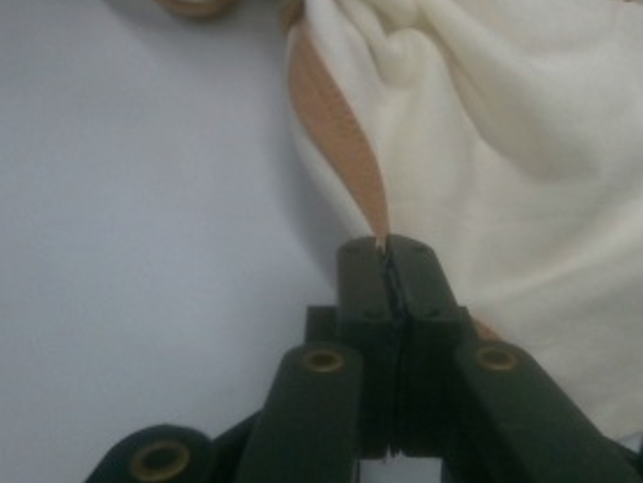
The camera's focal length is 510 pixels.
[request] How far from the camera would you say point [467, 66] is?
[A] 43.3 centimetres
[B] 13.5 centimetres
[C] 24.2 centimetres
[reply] [B]
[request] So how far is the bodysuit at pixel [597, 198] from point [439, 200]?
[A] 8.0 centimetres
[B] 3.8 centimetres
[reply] [B]
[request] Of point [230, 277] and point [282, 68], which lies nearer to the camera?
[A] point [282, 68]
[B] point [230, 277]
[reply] [B]
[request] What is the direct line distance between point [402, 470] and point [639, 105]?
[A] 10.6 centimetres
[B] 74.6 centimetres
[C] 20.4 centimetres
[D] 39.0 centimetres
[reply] [A]
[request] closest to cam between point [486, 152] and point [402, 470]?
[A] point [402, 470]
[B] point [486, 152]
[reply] [A]
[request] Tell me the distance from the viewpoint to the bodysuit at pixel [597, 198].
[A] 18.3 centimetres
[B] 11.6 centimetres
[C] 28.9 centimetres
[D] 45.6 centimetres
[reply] [B]
